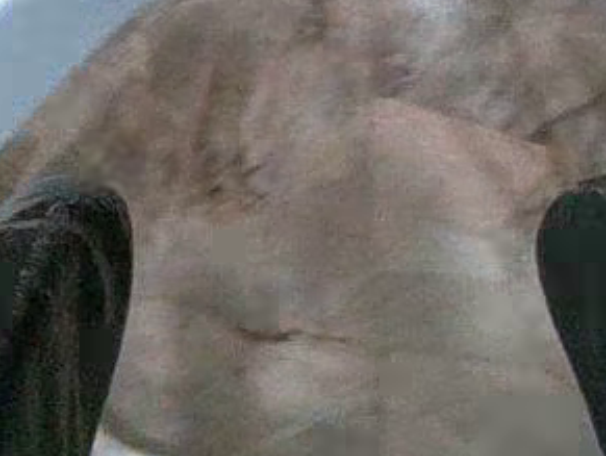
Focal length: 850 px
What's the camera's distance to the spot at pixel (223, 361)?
105.8 centimetres

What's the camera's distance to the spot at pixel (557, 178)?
116.5 centimetres

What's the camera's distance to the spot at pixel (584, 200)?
9.4 centimetres

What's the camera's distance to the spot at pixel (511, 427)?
92.6 centimetres

